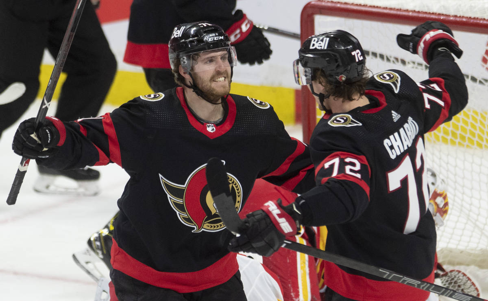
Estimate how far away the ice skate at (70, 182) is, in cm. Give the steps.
Edges: (33, 185), (100, 187)
True size ≈ 31.1 cm
Apparent size = √((100 − 33)² + (187 − 185)²) = 67 px
Focal length ≈ 4480 px
Distance from the camera = focal length × true size / apparent size = 4480 × 31.1 / 67 = 2079.5 cm
